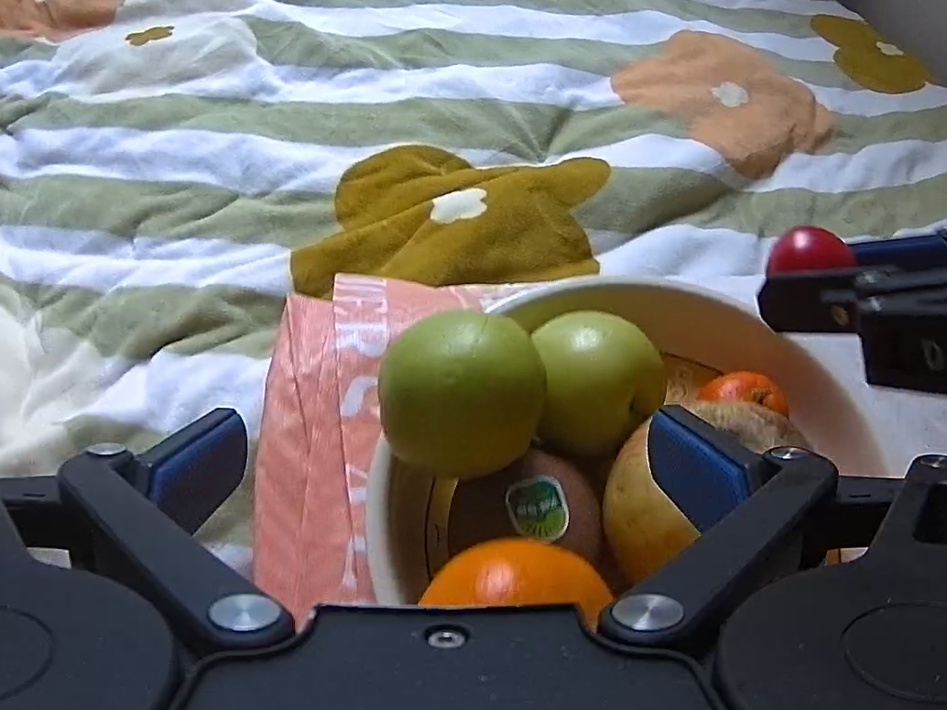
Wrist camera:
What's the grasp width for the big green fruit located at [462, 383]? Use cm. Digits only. 4.9
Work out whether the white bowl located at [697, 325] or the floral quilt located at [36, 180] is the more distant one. floral quilt
